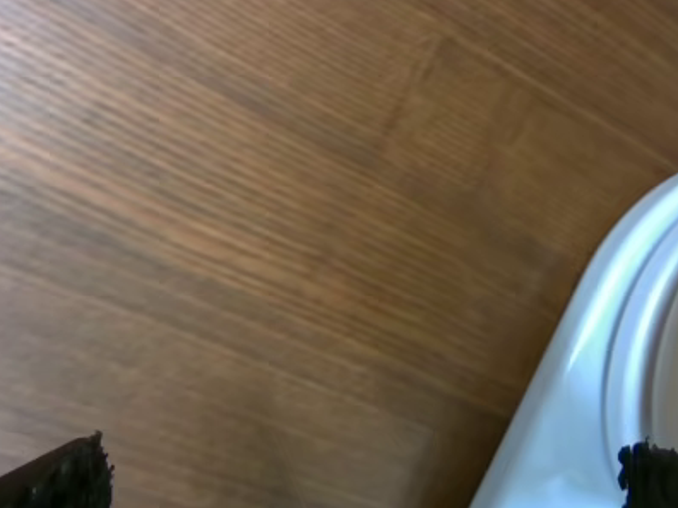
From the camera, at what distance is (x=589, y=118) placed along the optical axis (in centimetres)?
18.8

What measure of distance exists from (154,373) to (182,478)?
35 millimetres

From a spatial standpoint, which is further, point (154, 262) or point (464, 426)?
point (464, 426)

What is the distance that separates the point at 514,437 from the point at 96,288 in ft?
0.449

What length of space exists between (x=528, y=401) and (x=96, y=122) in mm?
157

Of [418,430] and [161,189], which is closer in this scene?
[161,189]

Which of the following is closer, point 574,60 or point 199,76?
point 199,76

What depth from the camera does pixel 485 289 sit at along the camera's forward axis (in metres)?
0.186

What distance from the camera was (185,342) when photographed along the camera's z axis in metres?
0.169

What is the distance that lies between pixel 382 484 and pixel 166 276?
99 mm

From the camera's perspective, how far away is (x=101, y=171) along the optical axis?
0.161 m

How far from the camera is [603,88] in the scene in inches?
7.40

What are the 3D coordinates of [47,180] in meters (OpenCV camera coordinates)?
(-0.079, -0.020, 0.158)

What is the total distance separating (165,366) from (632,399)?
14.0 cm

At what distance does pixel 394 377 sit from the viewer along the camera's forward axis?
0.599 ft

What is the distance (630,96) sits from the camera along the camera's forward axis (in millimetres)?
190

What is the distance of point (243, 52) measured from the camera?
165 mm

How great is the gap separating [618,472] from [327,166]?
135mm

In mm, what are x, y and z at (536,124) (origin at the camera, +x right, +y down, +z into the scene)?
(67, -44, 184)

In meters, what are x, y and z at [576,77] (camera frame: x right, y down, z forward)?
(0.081, -0.060, 0.186)

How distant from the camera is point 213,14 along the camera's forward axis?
0.163m
